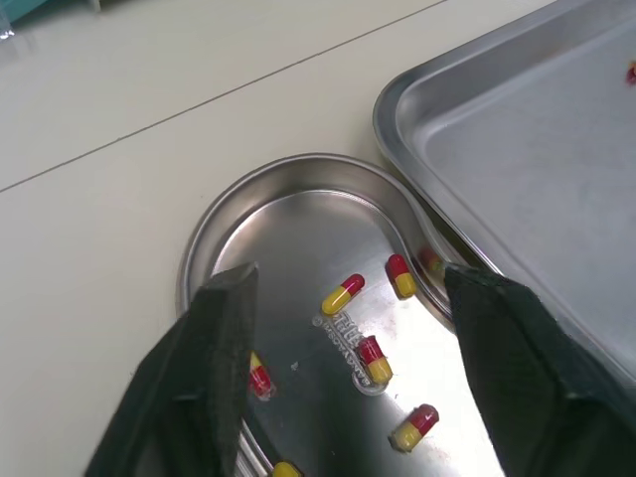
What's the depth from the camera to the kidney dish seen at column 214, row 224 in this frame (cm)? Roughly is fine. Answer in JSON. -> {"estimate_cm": 19}
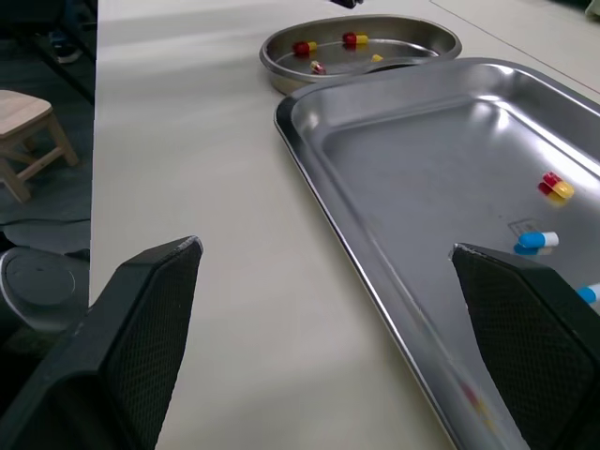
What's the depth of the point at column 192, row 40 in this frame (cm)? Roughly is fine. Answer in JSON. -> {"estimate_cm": 40}
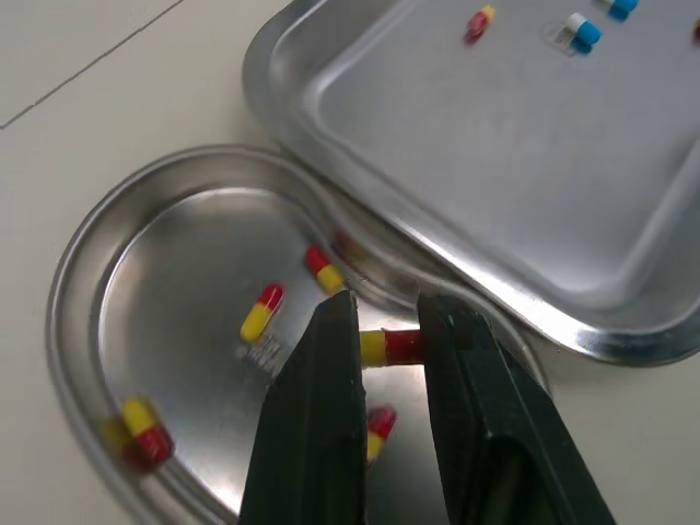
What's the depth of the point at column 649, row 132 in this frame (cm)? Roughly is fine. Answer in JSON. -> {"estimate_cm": 20}
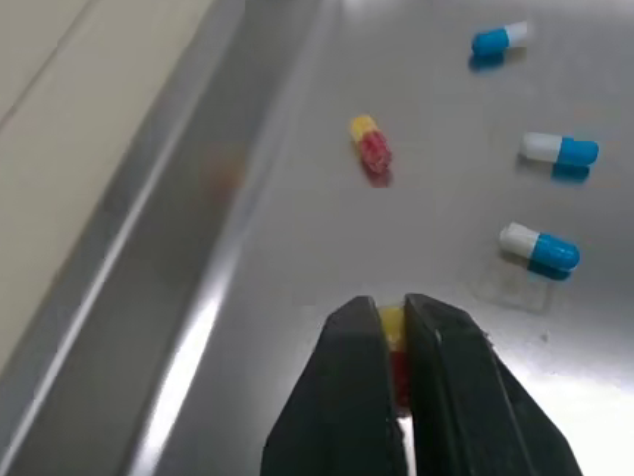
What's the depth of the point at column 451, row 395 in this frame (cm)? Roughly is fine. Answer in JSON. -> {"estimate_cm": 7}
